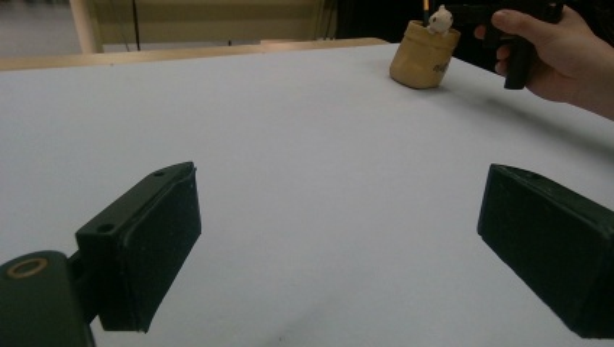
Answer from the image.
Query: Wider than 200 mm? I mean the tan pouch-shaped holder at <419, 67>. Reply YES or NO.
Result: NO
